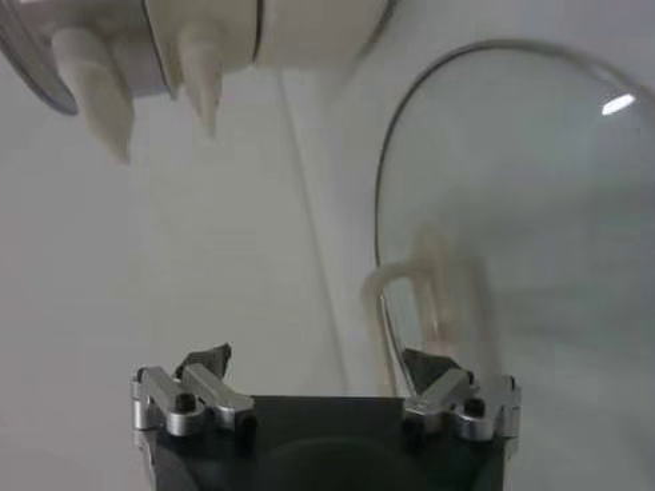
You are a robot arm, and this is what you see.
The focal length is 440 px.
How far off is the cover @ (567, 239) from whoever took this picture, in meters?
About 0.19 m.
Is the gap between the camera and pixel (347, 134) smaller than 0.22 m? Return a boolean.
False
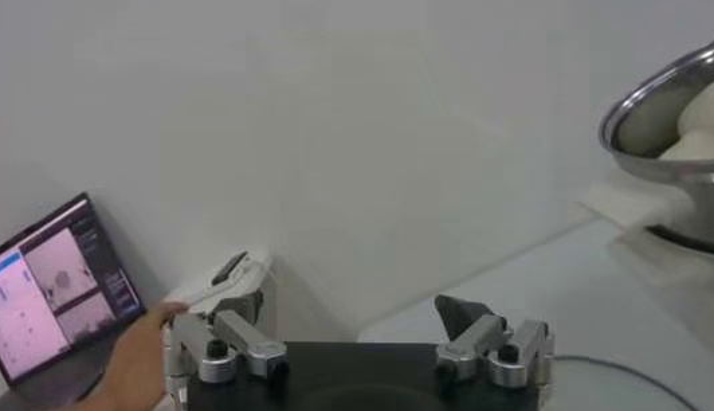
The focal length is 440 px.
How far off is the laptop @ (43, 286) from whoever took this picture, in meters?
About 0.79 m.
Is the gap between the camera and pixel (316, 222) smaller than 0.4 m? Return a boolean.
False
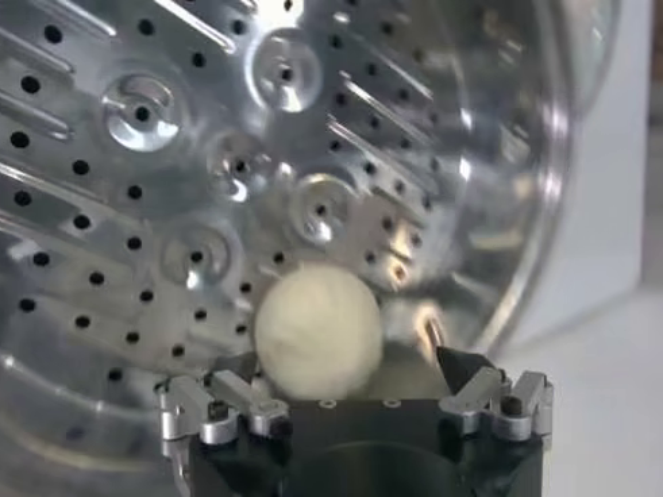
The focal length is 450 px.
How far off is pixel (70, 34) from whoever took this picture, in meters?
About 0.19 m.
Is the gap between the camera and the bun @ (317, 338) smaller than 0.6 m? Return a boolean.
True
